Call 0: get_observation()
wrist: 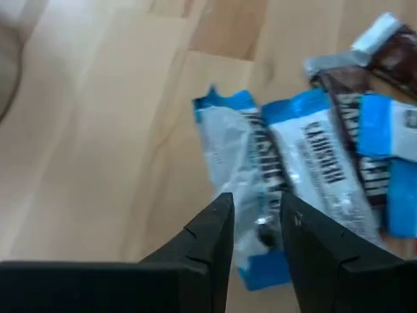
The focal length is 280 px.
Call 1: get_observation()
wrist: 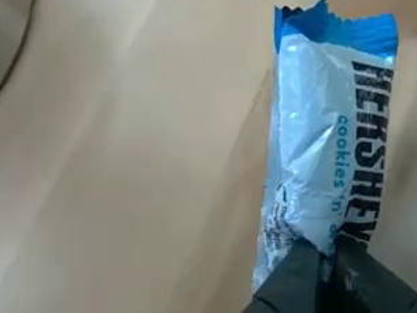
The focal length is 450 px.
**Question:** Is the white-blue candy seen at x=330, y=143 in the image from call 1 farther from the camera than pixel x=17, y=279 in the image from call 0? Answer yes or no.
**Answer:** Yes.

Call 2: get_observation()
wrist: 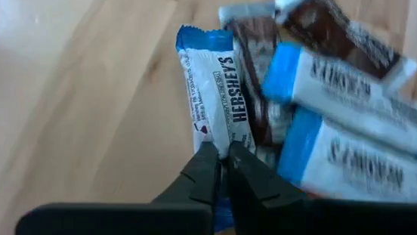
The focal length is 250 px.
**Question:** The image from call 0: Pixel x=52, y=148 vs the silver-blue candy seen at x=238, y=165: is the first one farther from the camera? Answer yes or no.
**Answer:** Yes.

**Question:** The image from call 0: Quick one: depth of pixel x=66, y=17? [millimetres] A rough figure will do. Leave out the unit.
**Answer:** 180

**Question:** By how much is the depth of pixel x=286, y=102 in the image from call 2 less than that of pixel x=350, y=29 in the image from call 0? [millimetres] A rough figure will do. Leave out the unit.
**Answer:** 51

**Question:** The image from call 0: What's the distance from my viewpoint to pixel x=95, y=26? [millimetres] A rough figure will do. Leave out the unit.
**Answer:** 176

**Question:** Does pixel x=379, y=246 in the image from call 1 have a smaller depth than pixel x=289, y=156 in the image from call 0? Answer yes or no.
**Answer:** Yes.

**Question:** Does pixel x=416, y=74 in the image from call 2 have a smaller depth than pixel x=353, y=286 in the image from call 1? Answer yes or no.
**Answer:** No.

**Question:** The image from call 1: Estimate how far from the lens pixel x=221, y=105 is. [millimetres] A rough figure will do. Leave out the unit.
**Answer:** 119

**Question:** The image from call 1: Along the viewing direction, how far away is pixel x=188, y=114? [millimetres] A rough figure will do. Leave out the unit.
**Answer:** 120

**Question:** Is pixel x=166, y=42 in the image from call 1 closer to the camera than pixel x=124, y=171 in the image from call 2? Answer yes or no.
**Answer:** No.

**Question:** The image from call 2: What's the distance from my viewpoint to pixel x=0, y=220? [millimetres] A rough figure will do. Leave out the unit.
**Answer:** 97

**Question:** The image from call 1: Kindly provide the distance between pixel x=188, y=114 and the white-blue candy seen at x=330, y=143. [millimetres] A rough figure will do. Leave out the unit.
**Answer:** 44

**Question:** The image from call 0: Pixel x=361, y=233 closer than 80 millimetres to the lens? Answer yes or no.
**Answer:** No.

